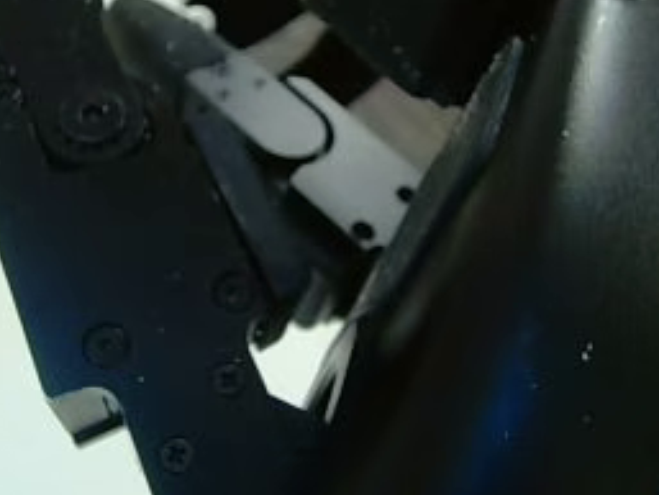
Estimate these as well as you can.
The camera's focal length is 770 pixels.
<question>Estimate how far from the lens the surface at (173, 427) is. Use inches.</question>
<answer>2.8</answer>
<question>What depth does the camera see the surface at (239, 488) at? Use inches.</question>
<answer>2.8</answer>
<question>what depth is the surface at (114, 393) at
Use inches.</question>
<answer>2.9</answer>
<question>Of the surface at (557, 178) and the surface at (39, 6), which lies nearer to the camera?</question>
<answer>surface at (557, 178)</answer>
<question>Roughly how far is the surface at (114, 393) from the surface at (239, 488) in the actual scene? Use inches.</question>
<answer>0.6</answer>
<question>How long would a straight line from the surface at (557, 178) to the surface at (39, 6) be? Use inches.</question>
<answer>2.4</answer>
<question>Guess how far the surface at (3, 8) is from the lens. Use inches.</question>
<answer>3.4</answer>
